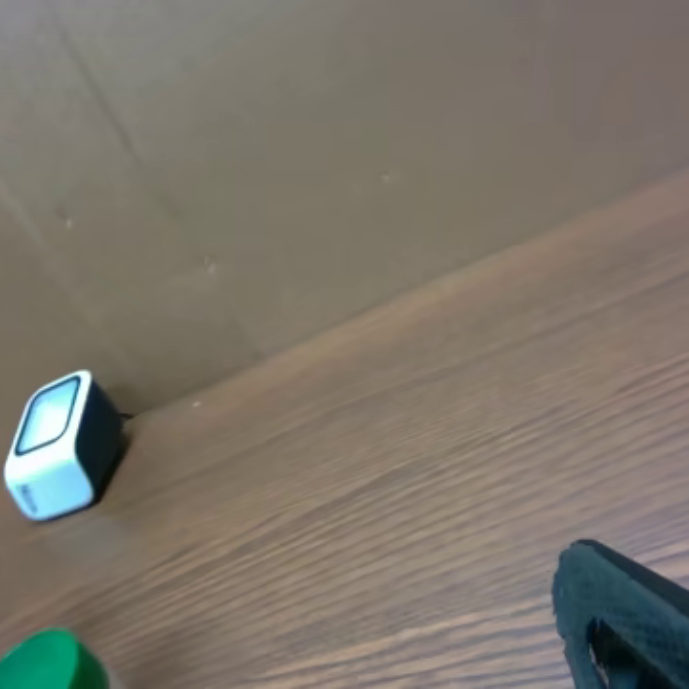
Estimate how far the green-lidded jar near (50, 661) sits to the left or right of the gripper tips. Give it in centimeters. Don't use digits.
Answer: left: ten centimetres
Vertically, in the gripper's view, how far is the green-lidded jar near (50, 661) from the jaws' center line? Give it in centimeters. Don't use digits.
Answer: down: eighteen centimetres
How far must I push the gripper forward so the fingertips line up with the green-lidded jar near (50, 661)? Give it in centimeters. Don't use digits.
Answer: twelve centimetres
